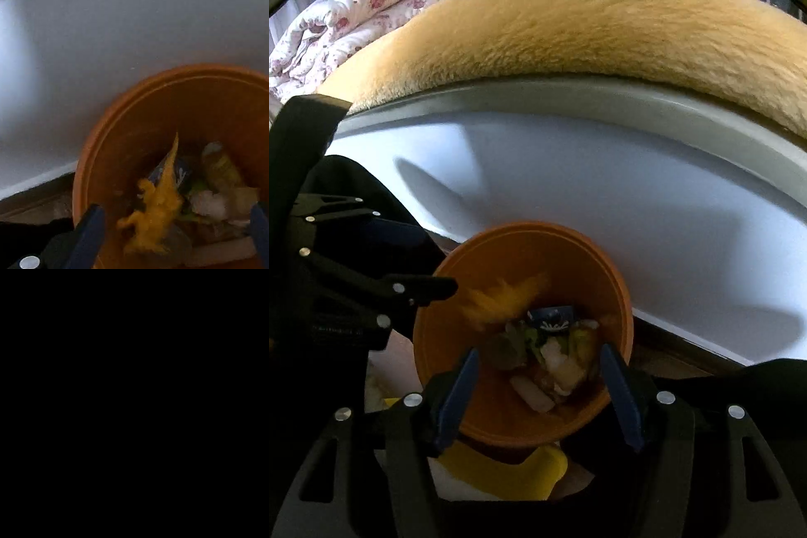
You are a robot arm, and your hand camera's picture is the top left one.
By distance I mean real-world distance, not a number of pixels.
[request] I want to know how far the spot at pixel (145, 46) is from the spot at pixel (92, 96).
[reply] Approximately 6.3 cm.
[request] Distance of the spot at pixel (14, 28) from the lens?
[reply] Approximately 12.1 cm.
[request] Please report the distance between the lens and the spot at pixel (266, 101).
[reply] Approximately 24.1 cm.
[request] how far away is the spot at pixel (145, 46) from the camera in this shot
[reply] Approximately 18.1 cm.
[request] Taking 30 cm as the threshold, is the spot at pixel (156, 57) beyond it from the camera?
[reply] Nope.
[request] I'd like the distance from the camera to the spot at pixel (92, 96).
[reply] Approximately 22.1 cm.
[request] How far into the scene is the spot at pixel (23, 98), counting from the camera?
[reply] Approximately 18.4 cm.
